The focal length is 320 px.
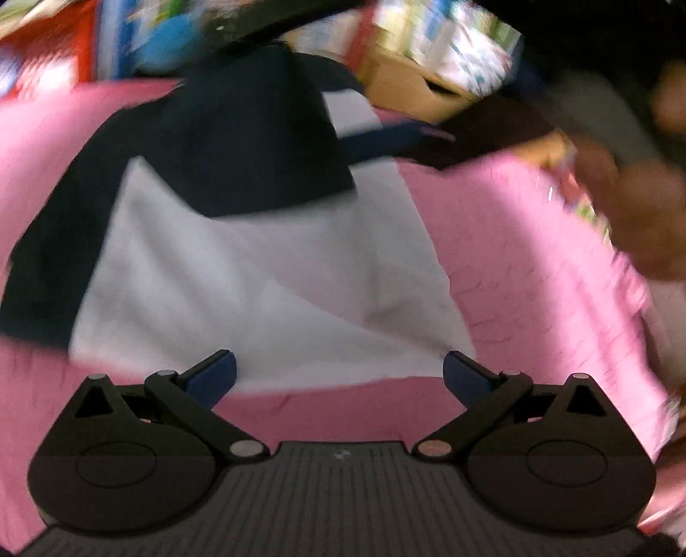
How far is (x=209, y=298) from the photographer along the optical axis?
0.174 meters

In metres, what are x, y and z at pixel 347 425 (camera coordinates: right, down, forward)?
(0.006, 0.080, 0.162)

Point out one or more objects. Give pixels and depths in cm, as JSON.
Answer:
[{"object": "pink blanket", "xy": [536, 278], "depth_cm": 29.5}]

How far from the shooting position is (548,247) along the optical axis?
1.129 ft

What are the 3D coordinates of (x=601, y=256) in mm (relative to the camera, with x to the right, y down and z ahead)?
(437, -36, 401)

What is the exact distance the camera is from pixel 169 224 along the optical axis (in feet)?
0.604

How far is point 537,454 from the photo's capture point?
51 millimetres

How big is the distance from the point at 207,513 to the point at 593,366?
1.196 feet

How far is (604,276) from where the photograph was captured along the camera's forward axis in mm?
370

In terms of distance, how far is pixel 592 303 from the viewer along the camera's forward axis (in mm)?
313

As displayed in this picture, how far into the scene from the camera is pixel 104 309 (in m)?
0.149

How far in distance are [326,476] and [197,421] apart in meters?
0.036

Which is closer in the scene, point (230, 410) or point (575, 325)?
point (230, 410)

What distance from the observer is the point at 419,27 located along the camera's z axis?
0.327 m

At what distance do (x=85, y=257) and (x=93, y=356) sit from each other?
0.218 ft

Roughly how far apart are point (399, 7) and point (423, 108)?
6.16 inches

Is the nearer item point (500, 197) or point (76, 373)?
point (76, 373)

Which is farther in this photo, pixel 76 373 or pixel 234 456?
pixel 76 373
